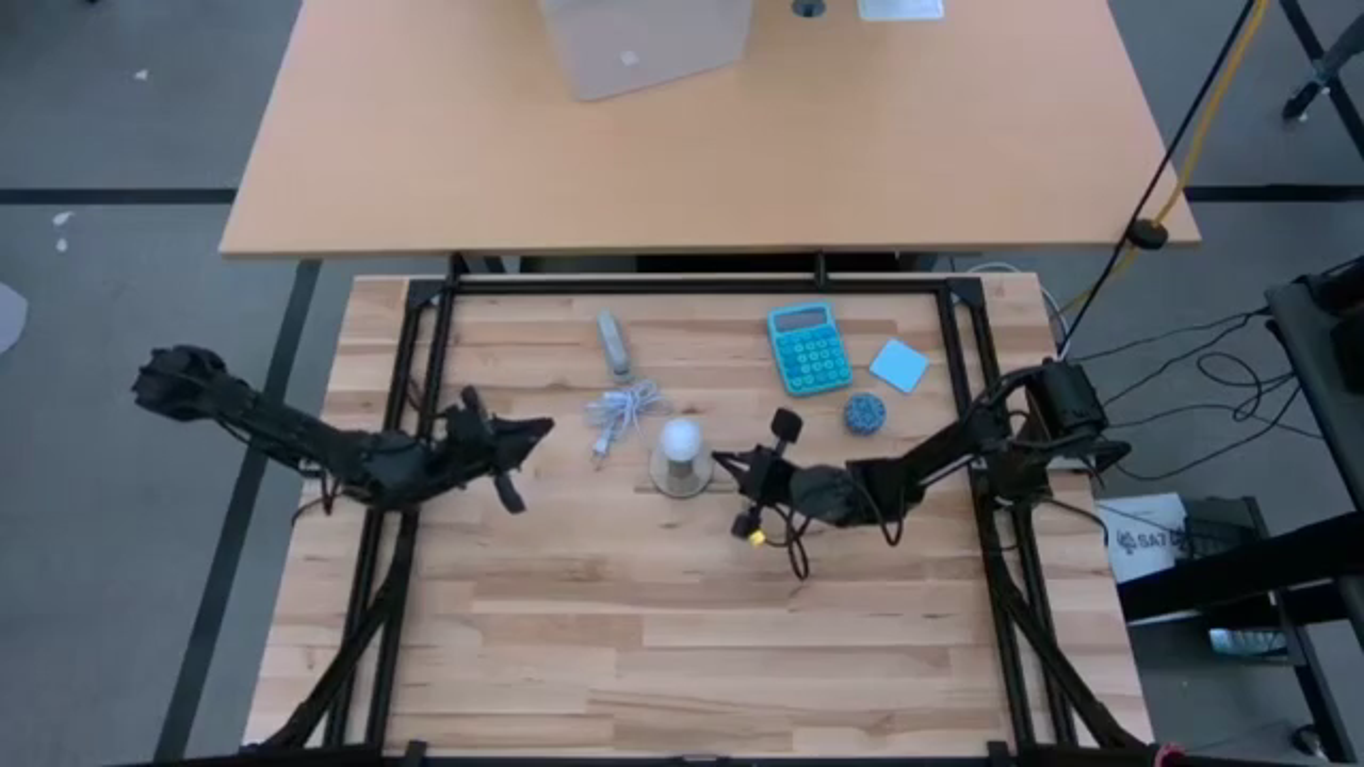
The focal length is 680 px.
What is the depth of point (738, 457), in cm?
94.3
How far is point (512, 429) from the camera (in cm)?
88.2
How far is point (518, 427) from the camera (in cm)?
88.6
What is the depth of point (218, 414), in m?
0.780
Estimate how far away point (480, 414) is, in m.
0.907
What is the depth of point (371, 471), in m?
0.768
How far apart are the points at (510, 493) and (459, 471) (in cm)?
7.6
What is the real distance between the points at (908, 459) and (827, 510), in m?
0.115
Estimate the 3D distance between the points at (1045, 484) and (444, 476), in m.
0.769
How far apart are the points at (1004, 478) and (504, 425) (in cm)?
65.7
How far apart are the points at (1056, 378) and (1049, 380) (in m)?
0.006
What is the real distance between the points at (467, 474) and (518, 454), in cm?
7.0
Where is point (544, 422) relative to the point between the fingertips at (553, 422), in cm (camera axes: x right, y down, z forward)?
-1.0, 0.0, -0.8
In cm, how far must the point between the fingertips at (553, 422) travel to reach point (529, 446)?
4.3
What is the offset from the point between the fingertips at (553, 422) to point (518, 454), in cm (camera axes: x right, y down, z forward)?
-4.3, 4.2, -0.9
